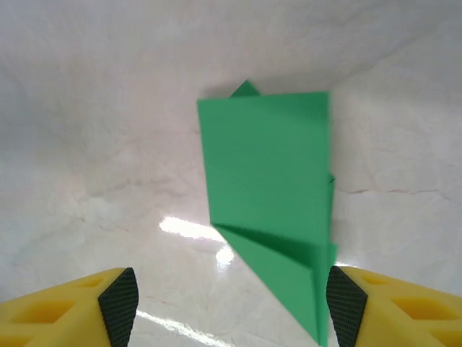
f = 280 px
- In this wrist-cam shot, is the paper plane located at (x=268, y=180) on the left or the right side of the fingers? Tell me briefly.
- My answer: right.
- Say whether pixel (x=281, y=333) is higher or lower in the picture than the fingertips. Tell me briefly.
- In the picture, pixel (x=281, y=333) appears lower than the fingertips.
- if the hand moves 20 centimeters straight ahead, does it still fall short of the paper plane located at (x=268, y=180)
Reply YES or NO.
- NO.
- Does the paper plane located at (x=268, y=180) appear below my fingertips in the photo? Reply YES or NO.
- NO.
